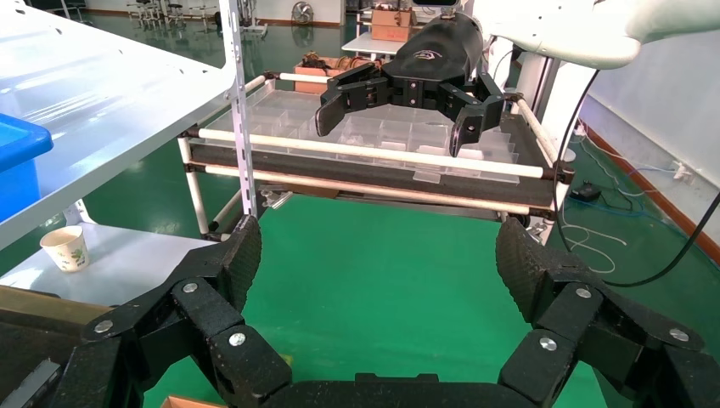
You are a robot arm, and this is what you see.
Identify whichever of the point at 217,145 and the point at 234,74 lies farther from the camera.
the point at 217,145

Between the point at 278,390 and the point at 677,306, what's the distance (m)?
~2.225 m

Could you estimate how far the point at 565,298 is from the camera (m)?
~0.101 m

Which of the point at 677,306 or the point at 269,356 is the shorter distance from the camera?
the point at 269,356

Distance of the point at 694,113 from the lens (m)?
~2.158 m

What's the range from the camera to the point at 278,390 (m)?
~0.072 m

Please compute the straight-line distance between the point at 694,113 and the point at 217,145. (in m)
~2.645 m

